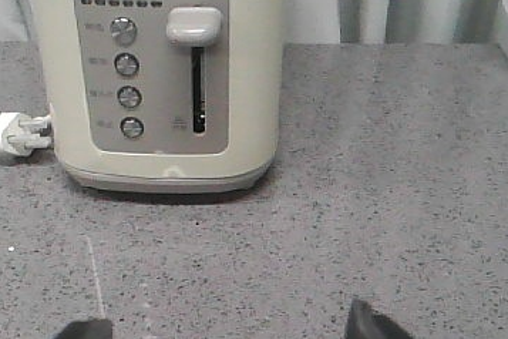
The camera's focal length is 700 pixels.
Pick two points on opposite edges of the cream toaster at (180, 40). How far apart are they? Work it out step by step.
True size ≈ 14.0 cm
Edge pixels: (39, 40), (282, 40)
Size in pixels = 282 − 39 = 243 px
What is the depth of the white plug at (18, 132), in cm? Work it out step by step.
True size ≈ 3.0 cm
Edge pixels: (18, 113), (18, 155)
Size in pixels = 155 − 113 = 42 px
Distance = focal length × true size ÷ size in pixels = 700 × 3.0 ÷ 42 = 50.0 cm
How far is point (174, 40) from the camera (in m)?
0.36
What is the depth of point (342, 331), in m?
0.38
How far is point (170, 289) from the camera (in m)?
0.40
